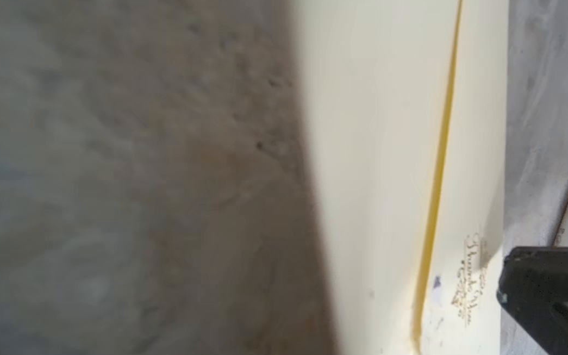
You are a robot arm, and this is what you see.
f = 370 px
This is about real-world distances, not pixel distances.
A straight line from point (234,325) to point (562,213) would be 0.191 m long.
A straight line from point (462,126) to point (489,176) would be 0.026 m long.
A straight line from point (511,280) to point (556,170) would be 0.087 m long.
